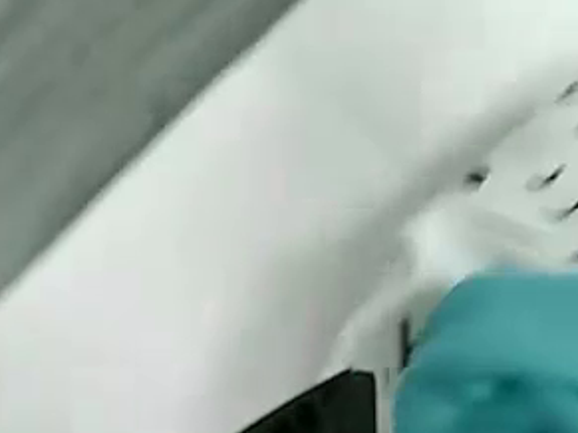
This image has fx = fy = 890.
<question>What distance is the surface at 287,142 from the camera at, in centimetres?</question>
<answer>Depth: 39.8 cm.</answer>
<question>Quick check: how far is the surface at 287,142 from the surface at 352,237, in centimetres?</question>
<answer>The distance is about 5.8 cm.</answer>
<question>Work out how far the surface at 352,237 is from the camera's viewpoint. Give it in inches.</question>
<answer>Maybe 14.4 in.</answer>
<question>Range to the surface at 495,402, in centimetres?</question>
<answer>Somewhere near 20.7 cm.</answer>
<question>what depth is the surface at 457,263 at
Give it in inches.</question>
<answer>10.8 in.</answer>
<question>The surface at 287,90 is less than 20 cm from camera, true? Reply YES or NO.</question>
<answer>NO.</answer>
